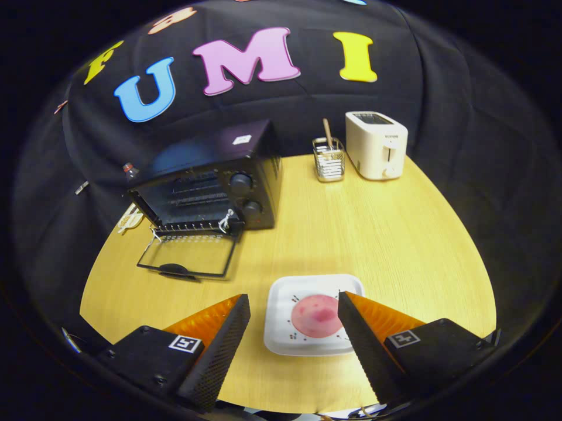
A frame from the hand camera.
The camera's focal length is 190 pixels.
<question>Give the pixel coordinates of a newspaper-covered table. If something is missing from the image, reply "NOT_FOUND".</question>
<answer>NOT_FOUND</answer>
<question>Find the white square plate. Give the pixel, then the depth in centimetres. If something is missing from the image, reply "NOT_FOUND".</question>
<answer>x=280, y=339, 22.9 cm</answer>
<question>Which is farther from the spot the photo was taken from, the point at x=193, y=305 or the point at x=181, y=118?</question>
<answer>point at x=181, y=118</answer>
